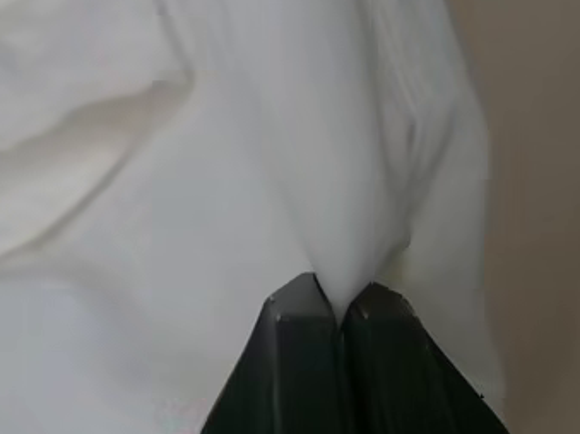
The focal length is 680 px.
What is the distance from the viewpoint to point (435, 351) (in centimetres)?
7.3

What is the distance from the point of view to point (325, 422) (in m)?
0.063

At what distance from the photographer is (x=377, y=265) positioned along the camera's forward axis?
84 mm

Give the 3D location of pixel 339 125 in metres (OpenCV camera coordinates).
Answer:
(0.006, -0.012, 0.090)

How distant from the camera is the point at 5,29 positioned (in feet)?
0.784

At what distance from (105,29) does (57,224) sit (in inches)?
2.50

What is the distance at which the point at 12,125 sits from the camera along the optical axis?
0.217 metres

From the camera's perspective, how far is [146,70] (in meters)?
0.200

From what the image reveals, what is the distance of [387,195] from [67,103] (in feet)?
0.497

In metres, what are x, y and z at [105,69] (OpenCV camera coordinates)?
(-0.057, -0.045, 0.208)

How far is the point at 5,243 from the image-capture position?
8.56 inches

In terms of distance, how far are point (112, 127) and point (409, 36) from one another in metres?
0.130

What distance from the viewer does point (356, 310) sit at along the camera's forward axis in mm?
78

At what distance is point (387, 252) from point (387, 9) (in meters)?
0.036

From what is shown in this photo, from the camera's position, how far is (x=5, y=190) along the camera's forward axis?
0.717 ft

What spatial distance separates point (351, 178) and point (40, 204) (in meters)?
0.155

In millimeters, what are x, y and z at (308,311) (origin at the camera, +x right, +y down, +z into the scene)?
(2, 11, 77)
